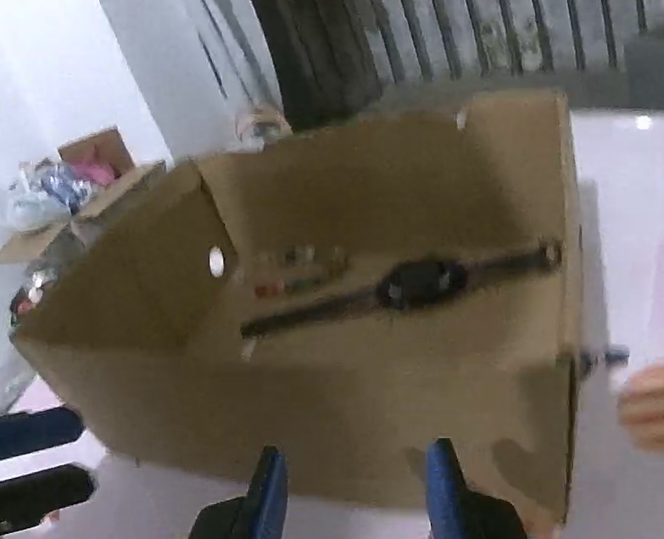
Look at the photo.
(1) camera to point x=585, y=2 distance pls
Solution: 5.9 feet
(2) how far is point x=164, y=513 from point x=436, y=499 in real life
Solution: 0.8 feet
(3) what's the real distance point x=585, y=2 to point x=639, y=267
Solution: 6.7 feet
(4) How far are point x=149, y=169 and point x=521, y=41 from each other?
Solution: 5.4 feet
